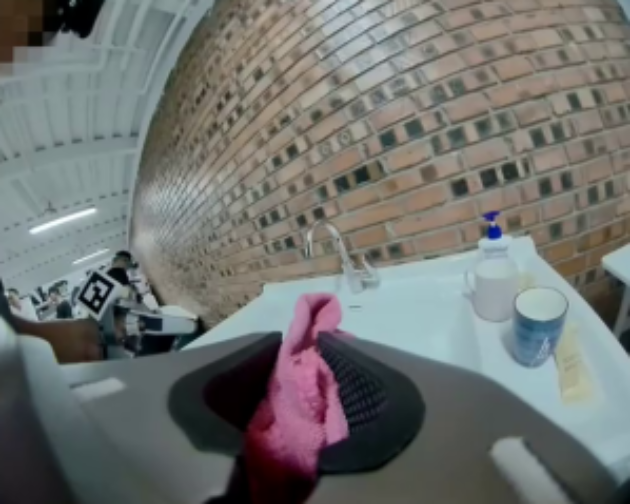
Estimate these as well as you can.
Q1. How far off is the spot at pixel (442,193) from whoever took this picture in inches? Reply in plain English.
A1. From the lens, the spot at pixel (442,193) is about 16.7 in away.

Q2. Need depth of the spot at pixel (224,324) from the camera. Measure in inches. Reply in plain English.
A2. Relative to the camera, the spot at pixel (224,324) sits at a depth of 26.2 in.

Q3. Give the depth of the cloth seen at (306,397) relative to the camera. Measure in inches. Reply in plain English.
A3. The z-distance from the camera to the cloth seen at (306,397) is 3.4 in.

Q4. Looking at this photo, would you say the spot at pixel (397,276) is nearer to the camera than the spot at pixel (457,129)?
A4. No.

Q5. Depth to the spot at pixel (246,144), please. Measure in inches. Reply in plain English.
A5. The distance from the camera to the spot at pixel (246,144) is 26.2 in.

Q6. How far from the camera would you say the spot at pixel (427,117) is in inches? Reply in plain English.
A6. The estimated depth of the spot at pixel (427,117) from the camera is 14.1 in.

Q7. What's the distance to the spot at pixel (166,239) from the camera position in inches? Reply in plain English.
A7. Along the camera's viewing axis, the spot at pixel (166,239) is 61.8 in out.

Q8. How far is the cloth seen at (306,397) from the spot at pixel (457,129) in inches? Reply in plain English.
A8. From the cloth seen at (306,397) to the spot at pixel (457,129) it is 22.6 in.

